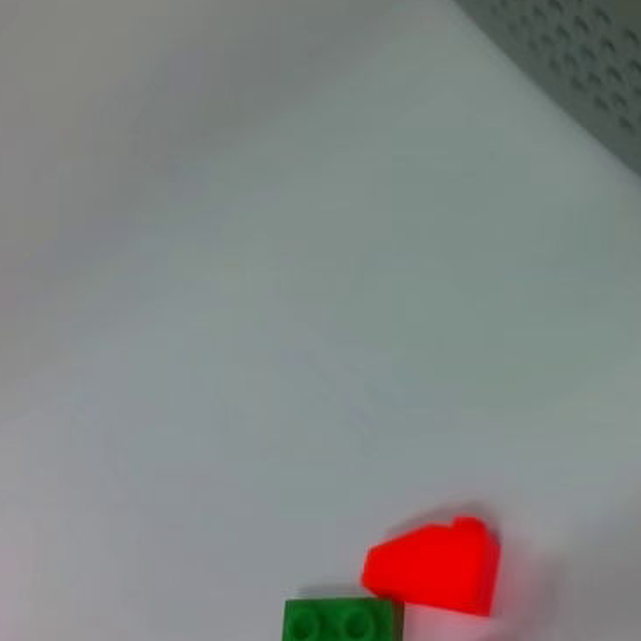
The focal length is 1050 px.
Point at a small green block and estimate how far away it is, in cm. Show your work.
Position in the image: (324, 627)
Endpoints: (283, 630), (401, 630)
Size in the image = 401 - 283 = 118 px
Real size ≈ 3.3 cm
Distance = focal length × real size / size in the image = 1050 × 3.3 / 118 = 29.4 cm
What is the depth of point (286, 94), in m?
0.39
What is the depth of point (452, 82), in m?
0.36
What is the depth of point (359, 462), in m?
0.31
